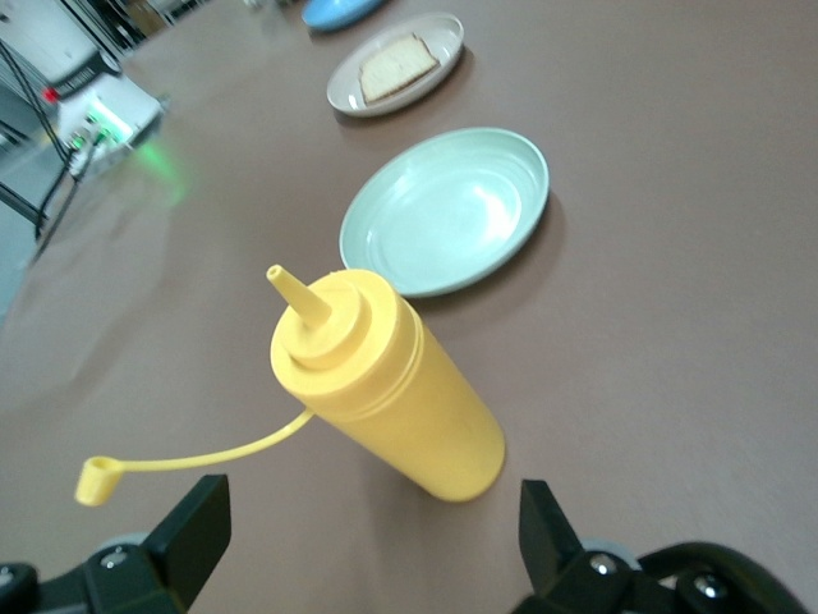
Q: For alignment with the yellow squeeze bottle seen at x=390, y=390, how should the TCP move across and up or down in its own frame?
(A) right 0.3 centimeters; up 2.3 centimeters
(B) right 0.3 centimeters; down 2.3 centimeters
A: (A)
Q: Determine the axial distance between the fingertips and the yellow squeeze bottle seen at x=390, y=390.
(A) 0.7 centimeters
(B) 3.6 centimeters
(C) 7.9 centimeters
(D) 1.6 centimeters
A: (B)
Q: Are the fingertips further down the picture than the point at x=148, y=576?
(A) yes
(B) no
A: (B)
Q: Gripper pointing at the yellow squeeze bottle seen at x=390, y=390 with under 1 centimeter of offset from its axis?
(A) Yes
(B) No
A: (B)
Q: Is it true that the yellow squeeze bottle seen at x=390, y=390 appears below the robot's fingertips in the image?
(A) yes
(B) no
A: (B)
